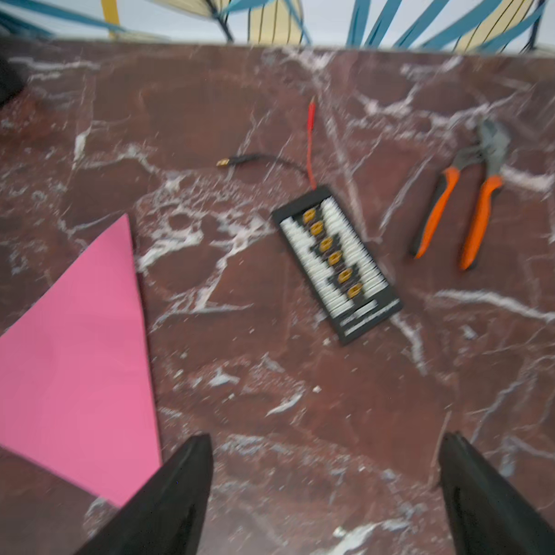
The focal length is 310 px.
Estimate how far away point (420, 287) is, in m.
0.32
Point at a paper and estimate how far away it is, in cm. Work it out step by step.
Position in the image: (55, 391)
Endpoints: (26, 313), (159, 446)
Size in the image = √((159 − 26)² + (446 − 313)²) = 188 px
True size ≈ 17.5 cm
Distance from the camera = focal length × true size / size in the image = 310 × 17.5 / 188 = 28.9 cm
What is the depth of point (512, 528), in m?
0.06
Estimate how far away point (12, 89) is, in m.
0.36
